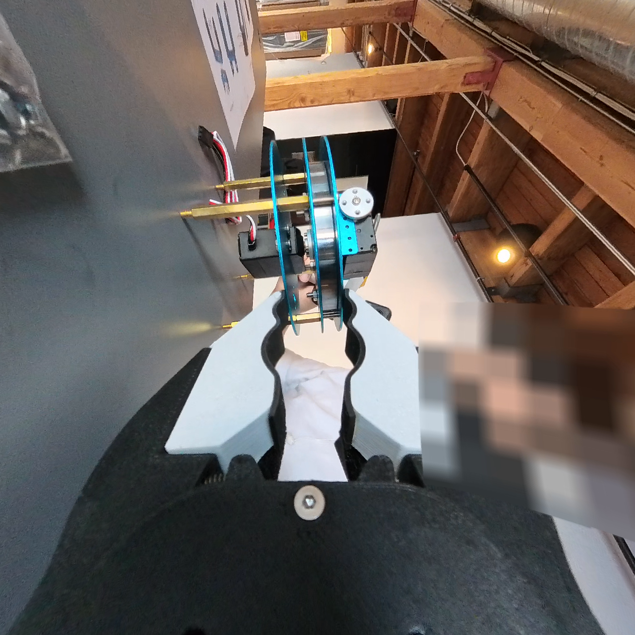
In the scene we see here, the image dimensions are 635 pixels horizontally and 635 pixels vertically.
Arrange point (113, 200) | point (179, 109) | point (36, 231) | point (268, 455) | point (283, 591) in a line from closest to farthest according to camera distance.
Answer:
point (283, 591), point (36, 231), point (113, 200), point (179, 109), point (268, 455)

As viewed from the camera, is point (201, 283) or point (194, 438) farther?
point (201, 283)

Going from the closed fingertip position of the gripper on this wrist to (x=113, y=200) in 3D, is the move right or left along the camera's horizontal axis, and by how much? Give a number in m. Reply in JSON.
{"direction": "left", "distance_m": 0.065}

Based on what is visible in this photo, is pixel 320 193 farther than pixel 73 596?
Yes

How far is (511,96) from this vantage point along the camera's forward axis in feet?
6.64

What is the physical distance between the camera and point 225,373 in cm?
8.4

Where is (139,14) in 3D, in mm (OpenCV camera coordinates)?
(-75, -128, 112)

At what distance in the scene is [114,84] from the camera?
0.304 ft

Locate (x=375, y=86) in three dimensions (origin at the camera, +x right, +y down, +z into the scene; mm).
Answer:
(476, -1887, 2174)

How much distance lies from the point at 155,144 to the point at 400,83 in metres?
2.85

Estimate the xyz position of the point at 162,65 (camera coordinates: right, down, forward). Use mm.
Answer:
(-75, -121, 128)

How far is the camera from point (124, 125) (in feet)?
0.31

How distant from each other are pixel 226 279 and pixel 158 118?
9.5 cm

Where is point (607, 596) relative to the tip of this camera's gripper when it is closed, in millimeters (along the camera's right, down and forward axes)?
(1747, 1699, 1454)

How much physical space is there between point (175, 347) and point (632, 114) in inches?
95.44

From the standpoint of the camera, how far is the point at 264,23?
3298mm

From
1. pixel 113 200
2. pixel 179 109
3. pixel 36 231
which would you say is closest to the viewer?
pixel 36 231

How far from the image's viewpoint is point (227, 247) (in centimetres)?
20.1

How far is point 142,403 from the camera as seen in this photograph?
0.09 metres

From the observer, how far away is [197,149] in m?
0.16

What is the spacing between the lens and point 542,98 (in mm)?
1771

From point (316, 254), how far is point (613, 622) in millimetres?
2878

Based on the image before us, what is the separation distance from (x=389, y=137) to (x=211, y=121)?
556.4cm

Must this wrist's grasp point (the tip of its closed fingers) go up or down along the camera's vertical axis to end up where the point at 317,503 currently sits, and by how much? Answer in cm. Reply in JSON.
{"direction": "down", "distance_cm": 5.0}

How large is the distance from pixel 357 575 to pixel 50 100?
0.406 ft

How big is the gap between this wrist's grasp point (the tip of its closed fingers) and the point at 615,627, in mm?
2863

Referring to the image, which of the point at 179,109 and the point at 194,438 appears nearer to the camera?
the point at 194,438
